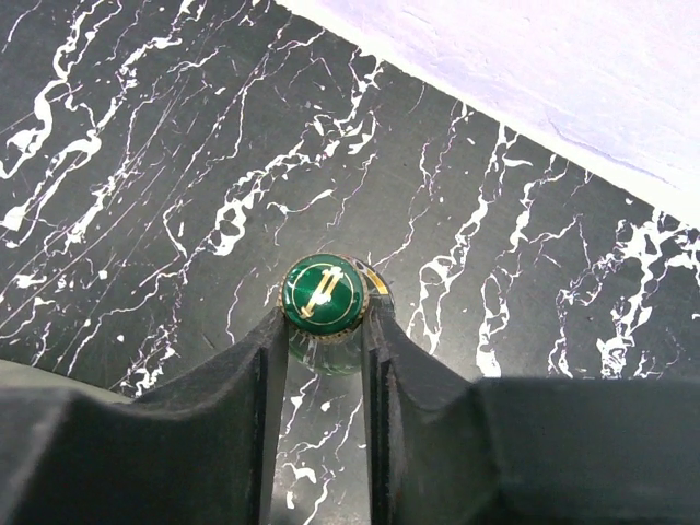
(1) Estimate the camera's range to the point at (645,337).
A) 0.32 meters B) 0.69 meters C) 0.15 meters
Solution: A) 0.32 meters
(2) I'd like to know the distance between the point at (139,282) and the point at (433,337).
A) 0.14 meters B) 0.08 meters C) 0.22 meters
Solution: C) 0.22 meters
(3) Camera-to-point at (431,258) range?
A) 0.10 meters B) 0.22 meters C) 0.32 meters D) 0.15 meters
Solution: C) 0.32 meters
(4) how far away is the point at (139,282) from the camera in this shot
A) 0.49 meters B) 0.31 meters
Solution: B) 0.31 meters
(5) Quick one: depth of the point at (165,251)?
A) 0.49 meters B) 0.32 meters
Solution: B) 0.32 meters
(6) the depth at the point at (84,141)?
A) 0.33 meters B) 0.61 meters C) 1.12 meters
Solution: A) 0.33 meters
